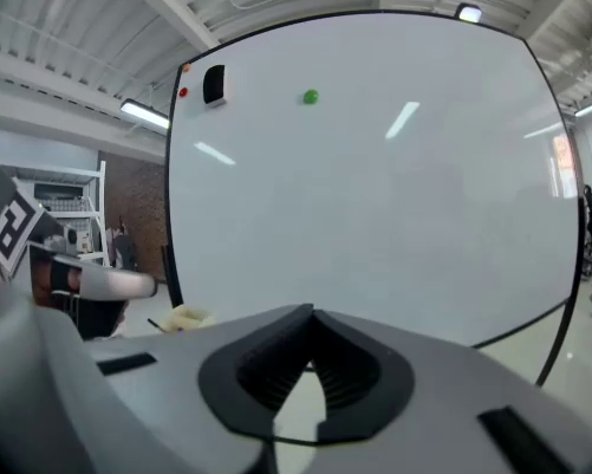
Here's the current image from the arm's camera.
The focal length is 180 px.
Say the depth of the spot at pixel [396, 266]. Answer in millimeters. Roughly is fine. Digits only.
303
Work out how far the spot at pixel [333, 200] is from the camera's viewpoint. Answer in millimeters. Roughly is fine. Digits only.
316
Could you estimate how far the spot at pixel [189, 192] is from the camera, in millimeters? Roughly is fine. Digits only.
398
